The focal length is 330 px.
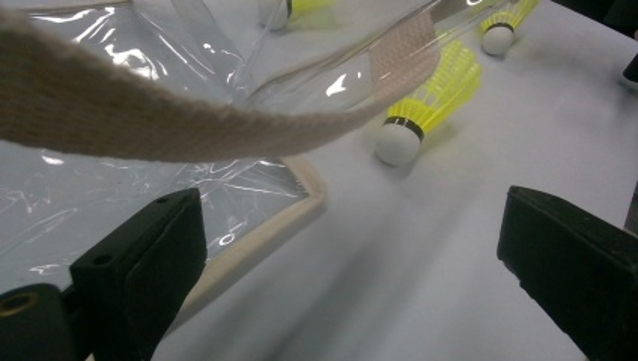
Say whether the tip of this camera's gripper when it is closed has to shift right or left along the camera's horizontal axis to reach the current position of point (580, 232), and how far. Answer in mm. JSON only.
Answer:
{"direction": "right", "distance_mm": 44}

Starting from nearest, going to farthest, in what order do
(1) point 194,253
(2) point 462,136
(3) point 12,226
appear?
(1) point 194,253
(3) point 12,226
(2) point 462,136

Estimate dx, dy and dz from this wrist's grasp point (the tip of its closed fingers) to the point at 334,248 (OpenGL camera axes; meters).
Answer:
(-0.002, -0.027, -0.052)

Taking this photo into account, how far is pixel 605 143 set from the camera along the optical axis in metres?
0.274

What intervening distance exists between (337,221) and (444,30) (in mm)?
103

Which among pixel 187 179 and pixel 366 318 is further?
pixel 187 179

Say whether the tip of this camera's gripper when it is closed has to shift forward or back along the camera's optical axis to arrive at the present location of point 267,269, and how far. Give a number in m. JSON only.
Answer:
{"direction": "forward", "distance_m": 0.038}

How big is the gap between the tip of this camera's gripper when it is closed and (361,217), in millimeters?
69

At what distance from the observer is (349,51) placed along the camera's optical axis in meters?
0.131

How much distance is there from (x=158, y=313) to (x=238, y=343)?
72 millimetres

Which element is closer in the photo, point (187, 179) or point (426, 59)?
point (426, 59)

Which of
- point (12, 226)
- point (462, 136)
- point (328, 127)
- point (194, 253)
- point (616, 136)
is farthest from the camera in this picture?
point (616, 136)

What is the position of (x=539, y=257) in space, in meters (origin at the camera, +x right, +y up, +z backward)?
(0.052, -0.018, -0.076)

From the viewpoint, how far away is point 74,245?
13.9 centimetres

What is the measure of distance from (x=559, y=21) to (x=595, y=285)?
50.5cm

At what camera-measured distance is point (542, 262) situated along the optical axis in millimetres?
75

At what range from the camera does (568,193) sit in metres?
0.227

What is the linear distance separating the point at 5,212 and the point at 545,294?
8.00 inches

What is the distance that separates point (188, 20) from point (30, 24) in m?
0.281

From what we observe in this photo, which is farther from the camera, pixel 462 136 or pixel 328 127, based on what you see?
pixel 462 136

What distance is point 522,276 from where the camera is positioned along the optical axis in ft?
0.267

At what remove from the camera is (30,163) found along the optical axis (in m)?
0.160

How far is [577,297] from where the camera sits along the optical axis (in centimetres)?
6.7

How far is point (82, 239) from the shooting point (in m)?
0.141

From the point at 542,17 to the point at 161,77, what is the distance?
1.549ft

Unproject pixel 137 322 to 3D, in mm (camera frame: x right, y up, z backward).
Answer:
(-35, -27, -63)

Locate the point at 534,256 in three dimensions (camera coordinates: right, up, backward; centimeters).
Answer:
(5.1, -1.8, -7.7)
